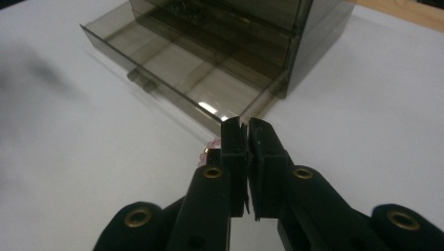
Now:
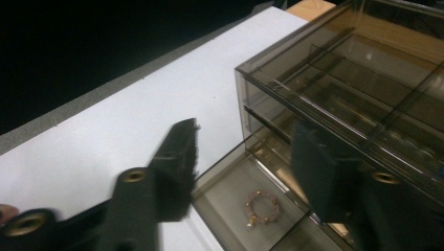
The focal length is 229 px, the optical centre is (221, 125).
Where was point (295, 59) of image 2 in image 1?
out of view
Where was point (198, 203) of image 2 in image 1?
[100, 48]
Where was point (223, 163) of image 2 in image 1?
[116, 18]
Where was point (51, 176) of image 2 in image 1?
out of view
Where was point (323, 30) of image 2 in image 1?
out of view
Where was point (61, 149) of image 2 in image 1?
out of view
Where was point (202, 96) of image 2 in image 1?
out of view
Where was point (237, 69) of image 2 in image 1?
out of view
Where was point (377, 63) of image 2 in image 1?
out of view
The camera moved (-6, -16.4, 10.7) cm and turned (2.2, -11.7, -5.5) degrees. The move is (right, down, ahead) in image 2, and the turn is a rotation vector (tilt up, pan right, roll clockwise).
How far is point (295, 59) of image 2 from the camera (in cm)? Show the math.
In image 1: out of view, so can't triangulate
Estimated depth ≈ 16.6 cm
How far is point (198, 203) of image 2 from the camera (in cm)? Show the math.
In image 1: (100, 48)
Lens distortion: small
With the camera's turn undone = (100, 48) rotated by (-2.2, 11.7, 5.5) degrees = (162, 55)
Shift in y = 55 - 203 = -148 px
Pixels from centre = 55 - 125 = -70 px
Depth = (focal length × move down - pixels from centre × move ahead) / shift = (229 × (-16.4) - (-70) × 10.7) / (-148) = (-3755.6 - (-749)) / (-148) = -3006.6 / (-148) = 20.3 cm
